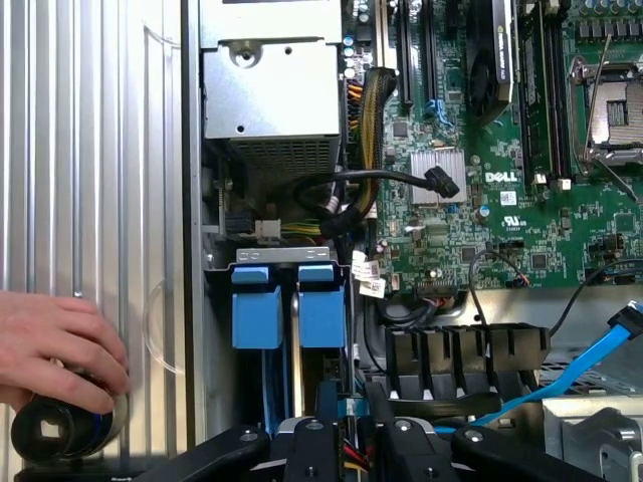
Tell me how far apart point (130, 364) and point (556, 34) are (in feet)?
1.539

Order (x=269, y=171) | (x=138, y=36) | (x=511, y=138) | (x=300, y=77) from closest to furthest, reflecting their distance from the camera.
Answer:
1. (x=300, y=77)
2. (x=269, y=171)
3. (x=511, y=138)
4. (x=138, y=36)

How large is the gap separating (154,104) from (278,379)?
287 millimetres

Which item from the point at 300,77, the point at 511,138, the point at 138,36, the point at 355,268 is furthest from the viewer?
the point at 138,36

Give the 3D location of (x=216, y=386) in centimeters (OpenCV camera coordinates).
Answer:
(-5.6, 7.6, 21.2)

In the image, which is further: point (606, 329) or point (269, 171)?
point (606, 329)

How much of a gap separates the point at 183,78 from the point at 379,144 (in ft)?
0.410

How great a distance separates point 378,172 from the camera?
0.247 meters

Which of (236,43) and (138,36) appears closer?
(236,43)

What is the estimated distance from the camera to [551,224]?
33.3 centimetres

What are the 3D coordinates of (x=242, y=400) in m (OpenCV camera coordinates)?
(-0.050, 0.100, 0.254)

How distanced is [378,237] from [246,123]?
0.176 metres

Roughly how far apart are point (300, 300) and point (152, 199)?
23.4cm

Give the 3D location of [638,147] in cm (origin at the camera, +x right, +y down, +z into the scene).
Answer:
(27.0, -8.4, 33.2)

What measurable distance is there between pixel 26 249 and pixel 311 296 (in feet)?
1.023

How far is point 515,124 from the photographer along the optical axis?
1.104 feet

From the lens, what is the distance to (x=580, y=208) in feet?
1.092

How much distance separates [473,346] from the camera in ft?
0.825

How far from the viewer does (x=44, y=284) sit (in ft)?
1.162

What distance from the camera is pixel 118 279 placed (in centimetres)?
35.5

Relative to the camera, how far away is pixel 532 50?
0.321 meters

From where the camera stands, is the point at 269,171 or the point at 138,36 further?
the point at 138,36

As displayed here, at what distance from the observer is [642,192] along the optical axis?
1.094 feet
